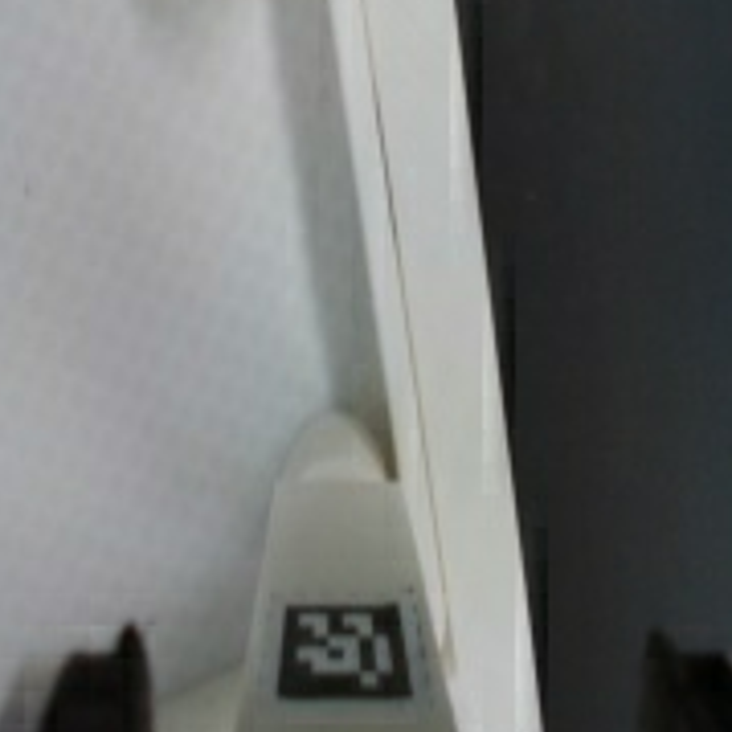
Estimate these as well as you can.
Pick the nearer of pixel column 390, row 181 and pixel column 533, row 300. pixel column 390, row 181
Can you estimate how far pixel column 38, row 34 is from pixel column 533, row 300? 14.3cm
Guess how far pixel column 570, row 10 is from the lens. 18.3cm
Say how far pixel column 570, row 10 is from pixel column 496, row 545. 8.7cm
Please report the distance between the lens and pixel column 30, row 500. 18.3cm
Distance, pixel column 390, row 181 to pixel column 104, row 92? 7.9cm
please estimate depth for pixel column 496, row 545 17.0cm
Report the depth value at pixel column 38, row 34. 16.9cm
